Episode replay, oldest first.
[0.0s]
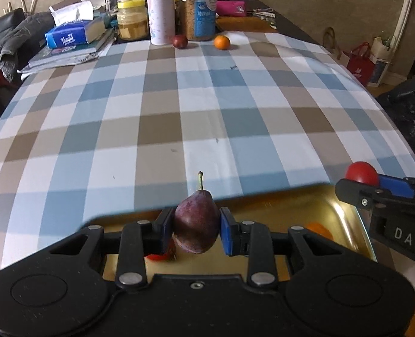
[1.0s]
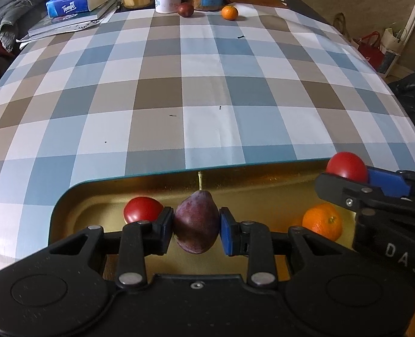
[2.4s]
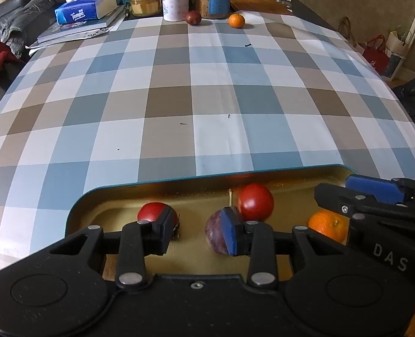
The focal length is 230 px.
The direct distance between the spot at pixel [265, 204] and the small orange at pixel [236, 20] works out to 43.5 centimetres.
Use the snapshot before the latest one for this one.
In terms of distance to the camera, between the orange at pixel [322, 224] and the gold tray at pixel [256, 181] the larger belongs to the gold tray.
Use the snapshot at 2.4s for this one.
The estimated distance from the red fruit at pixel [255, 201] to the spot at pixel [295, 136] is 13.1 centimetres.
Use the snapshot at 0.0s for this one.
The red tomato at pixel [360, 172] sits 15.4 centimetres from the camera.
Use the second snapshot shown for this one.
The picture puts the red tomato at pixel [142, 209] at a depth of 17.6 centimetres.
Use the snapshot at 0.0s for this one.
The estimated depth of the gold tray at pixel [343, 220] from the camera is 23.5 centimetres.
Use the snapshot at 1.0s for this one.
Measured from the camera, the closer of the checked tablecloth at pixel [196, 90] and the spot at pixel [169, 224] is the spot at pixel [169, 224].
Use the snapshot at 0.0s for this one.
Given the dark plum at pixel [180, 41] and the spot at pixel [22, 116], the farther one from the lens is the dark plum at pixel [180, 41].
